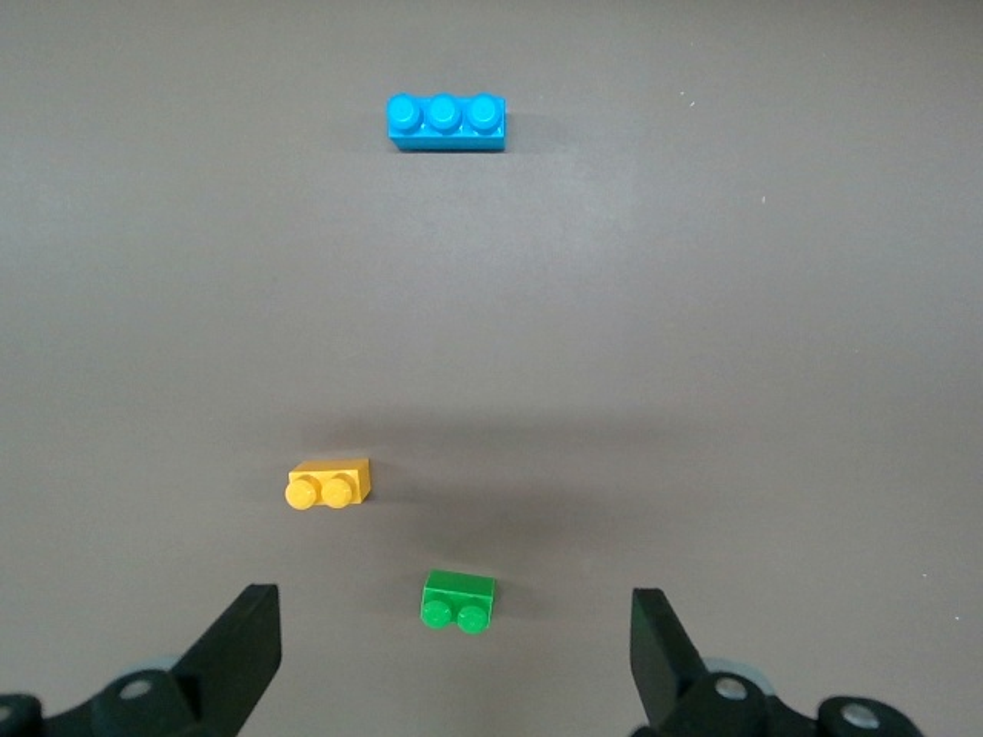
When the yellow block at pixel (x=330, y=484) is dragged toward the photo's centre, which side of it leads, left or right?
A: left
B: right
Answer: B
If the picture loses rows of pixels from its bottom, does the yellow block at pixel (x=330, y=484) outlast the blue brick at pixel (x=446, y=122)?
A: no
B: yes
Answer: A
If this photo were flipped vertically, would the yellow block at pixel (x=330, y=484) appear on the right or left side of the gripper?
A: left
B: right
Answer: A
